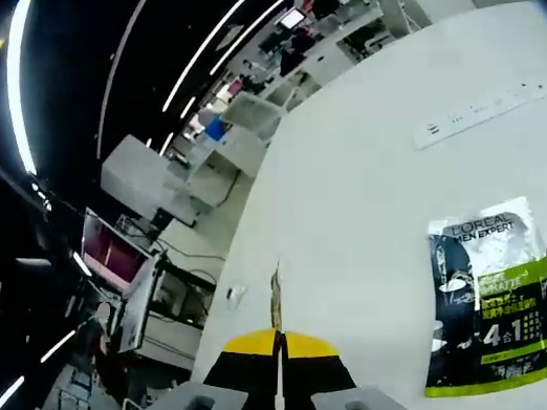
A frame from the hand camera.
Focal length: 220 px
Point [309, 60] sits 173 centimeters from the camera.
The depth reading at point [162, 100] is 439 centimeters.
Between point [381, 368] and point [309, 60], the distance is 220 centimeters.
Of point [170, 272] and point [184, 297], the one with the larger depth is point [184, 297].
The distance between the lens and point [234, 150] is 269 centimeters.
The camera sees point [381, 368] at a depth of 14 centimeters.
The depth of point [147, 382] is 130 centimeters.
